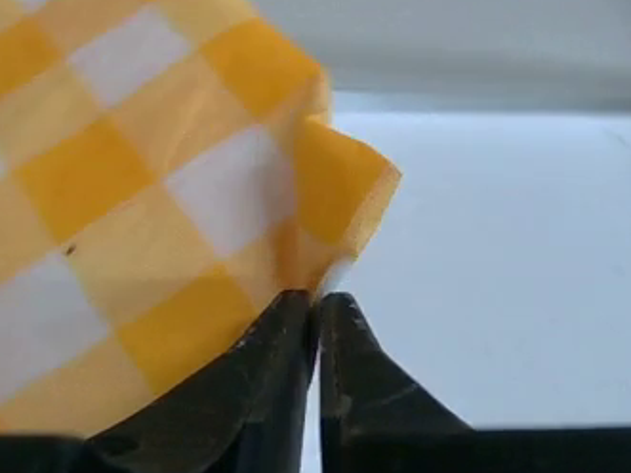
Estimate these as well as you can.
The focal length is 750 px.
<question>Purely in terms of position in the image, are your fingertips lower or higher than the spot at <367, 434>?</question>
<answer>higher</answer>
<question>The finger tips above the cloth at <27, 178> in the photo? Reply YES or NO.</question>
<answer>NO</answer>
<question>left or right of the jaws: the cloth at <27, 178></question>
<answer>left</answer>
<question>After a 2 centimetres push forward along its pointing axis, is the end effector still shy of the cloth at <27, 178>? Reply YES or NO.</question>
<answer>YES</answer>
